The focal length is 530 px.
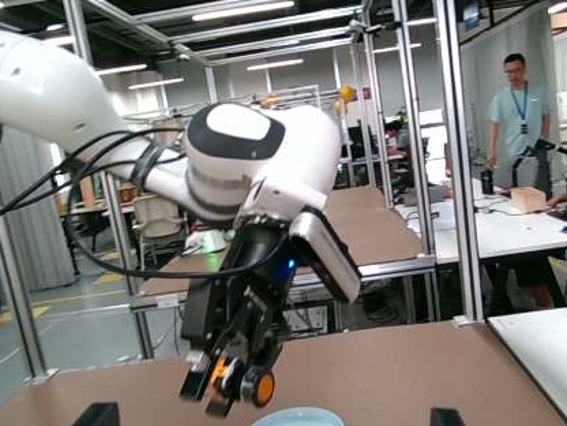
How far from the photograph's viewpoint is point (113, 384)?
4.167 feet

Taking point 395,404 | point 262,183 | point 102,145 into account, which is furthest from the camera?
point 395,404

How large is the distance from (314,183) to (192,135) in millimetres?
129

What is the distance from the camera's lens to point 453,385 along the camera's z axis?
996 mm

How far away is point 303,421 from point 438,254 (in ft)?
4.01

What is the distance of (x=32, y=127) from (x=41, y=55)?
7.2 centimetres

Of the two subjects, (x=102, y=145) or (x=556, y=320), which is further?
(x=556, y=320)

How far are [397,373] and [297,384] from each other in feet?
0.70

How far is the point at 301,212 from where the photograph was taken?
0.50 meters

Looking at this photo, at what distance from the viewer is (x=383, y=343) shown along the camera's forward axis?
1.25 m

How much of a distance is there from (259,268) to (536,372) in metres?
0.80

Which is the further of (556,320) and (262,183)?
(556,320)

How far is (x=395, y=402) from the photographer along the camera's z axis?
971mm

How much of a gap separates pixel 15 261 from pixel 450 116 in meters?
1.13

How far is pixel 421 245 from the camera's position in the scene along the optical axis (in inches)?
84.54

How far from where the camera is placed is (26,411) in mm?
1196

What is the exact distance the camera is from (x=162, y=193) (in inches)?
22.83

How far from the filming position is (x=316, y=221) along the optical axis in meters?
0.49

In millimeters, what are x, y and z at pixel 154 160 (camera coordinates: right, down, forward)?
(-138, -56, 578)

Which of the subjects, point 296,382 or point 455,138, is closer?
point 296,382

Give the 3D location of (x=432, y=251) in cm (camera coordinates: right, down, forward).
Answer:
(56.9, 14.8, 197.5)

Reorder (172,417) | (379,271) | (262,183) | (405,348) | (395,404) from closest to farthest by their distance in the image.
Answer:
(262,183) → (395,404) → (172,417) → (405,348) → (379,271)

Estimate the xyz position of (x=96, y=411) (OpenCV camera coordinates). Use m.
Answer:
(-0.050, 0.053, 0.142)
